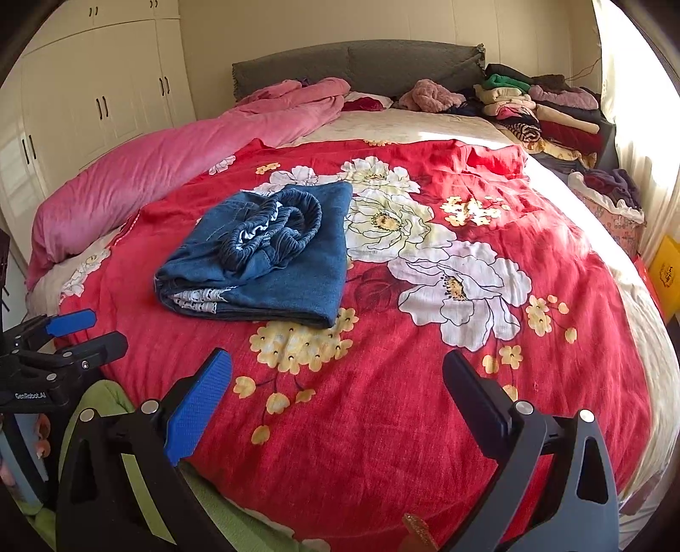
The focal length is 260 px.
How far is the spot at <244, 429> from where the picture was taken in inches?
6.4 inches
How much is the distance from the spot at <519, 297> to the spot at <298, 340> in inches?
8.3 inches
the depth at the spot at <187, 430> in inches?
2.6 inches
